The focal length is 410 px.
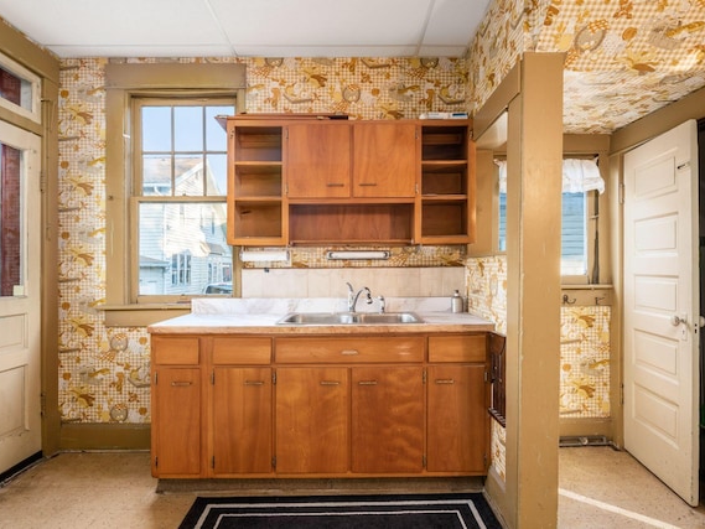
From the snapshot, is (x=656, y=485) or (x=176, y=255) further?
(x=176, y=255)

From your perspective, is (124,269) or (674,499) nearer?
(674,499)

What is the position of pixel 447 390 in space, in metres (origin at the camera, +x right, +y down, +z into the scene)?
(0.55, 0.73, 2.42)

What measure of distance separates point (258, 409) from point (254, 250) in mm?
1126

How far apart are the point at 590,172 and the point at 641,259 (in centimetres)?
77

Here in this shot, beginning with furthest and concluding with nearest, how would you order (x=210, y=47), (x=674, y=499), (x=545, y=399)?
(x=210, y=47)
(x=674, y=499)
(x=545, y=399)

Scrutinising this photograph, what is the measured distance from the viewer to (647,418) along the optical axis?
2.73 meters

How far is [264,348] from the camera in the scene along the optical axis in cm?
240

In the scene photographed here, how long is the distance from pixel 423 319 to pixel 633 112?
6.19 ft

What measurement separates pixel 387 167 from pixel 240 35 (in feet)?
4.33

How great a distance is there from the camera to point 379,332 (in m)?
2.39

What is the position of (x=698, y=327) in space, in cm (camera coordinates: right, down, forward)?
(189, 35, 228)

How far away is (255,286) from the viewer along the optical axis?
305 cm

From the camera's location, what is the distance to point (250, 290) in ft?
10.0

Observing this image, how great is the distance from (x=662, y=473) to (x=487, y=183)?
2.09m

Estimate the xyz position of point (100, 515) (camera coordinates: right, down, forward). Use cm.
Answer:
(-134, 134, 219)

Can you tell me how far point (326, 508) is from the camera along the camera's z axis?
7.46ft

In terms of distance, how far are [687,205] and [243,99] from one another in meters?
2.90

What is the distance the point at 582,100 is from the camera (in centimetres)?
247

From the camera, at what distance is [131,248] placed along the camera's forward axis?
3094 millimetres

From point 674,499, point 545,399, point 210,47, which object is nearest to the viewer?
point 545,399

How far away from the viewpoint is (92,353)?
3017 mm

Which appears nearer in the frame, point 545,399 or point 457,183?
point 545,399
